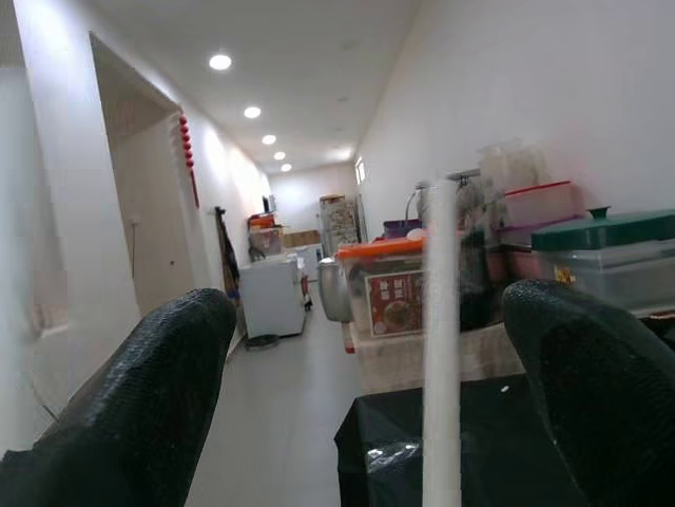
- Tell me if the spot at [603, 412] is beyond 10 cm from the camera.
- Nope
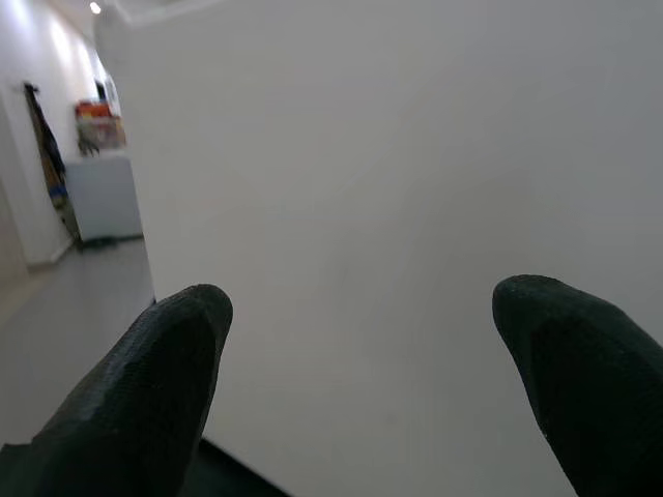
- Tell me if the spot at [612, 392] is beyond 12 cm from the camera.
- Nope
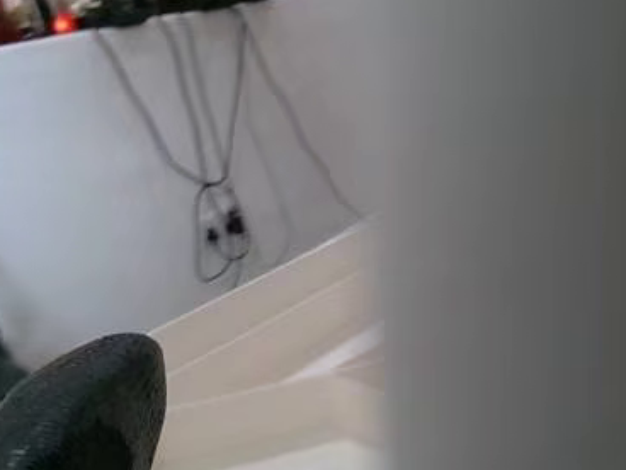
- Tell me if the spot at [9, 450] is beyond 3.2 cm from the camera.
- Yep
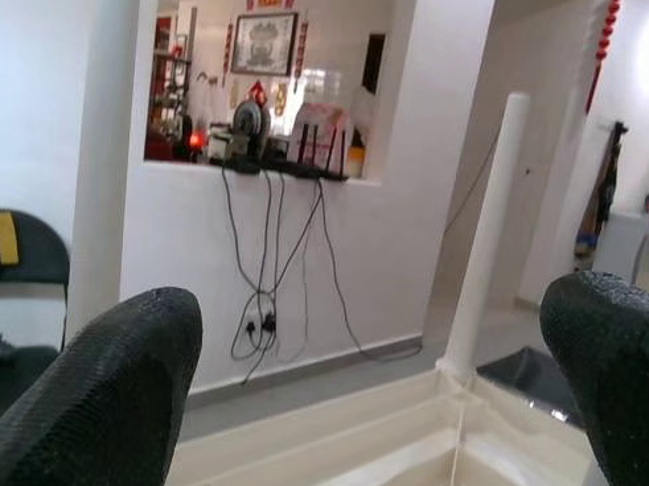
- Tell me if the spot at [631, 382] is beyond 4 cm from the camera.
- Yep
